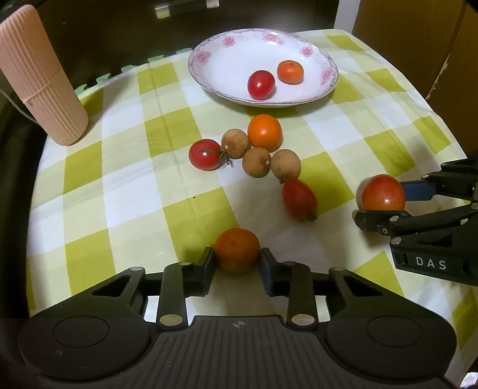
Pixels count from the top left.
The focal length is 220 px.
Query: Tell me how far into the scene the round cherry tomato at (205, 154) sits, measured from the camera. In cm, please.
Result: 18.3
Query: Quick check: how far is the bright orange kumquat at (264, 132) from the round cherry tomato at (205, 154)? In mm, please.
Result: 55
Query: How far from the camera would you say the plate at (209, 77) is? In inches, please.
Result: 9.2
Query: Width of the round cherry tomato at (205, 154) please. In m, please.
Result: 0.027
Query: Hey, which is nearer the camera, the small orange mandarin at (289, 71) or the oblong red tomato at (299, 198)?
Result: oblong red tomato
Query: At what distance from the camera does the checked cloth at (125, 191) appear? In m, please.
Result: 0.189
